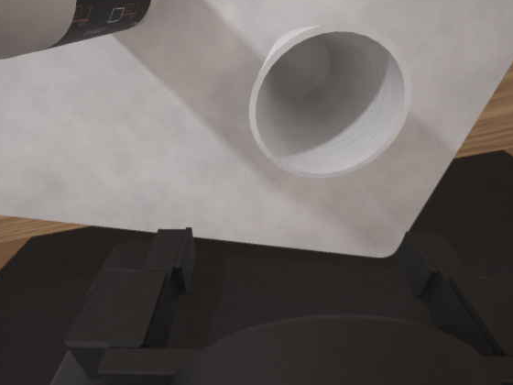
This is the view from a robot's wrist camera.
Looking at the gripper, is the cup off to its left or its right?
right

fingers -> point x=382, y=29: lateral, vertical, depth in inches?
right: 3.0 inches, up: 2.8 inches and forward: 5.9 inches

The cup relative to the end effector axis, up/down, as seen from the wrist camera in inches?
up: 1.1 inches

